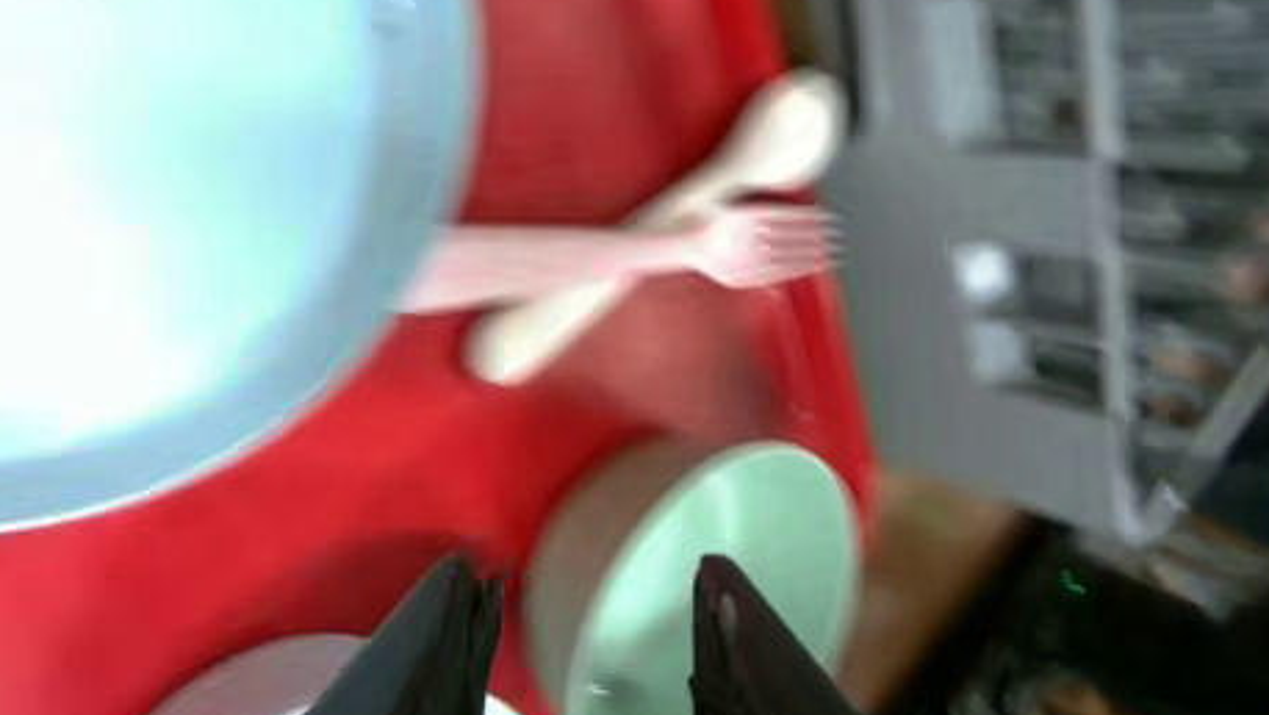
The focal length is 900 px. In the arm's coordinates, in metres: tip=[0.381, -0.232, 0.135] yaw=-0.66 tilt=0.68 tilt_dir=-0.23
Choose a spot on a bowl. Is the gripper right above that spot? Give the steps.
Bowl: at (633, 641)
Where the gripper would land: (237, 338)
Offset right in the picture ≈ 0.125 m
Offset up in the picture ≈ -0.127 m
Picture right, in the arm's axes = (cos(yaw), sin(yaw)) = (cos(-0.66), sin(-0.66)) = (0.790, -0.613)
Picture up, in the arm's axes = (-sin(yaw), cos(yaw)) = (0.613, 0.790)
Move = offset right × picture right + offset up × picture up = 0.125 × (0.790, -0.613) + (-0.127) × (0.613, 0.790) = (0.021, -0.177) m
Target = tip + move = (0.381, -0.232) + (0.021, -0.177) = (0.402, -0.409) m
Length of the move = √(0.021² + (-0.177)²) = 0.178 m
Lined up (within 0.02 m)? 0.178 ≥ 0.02, so no
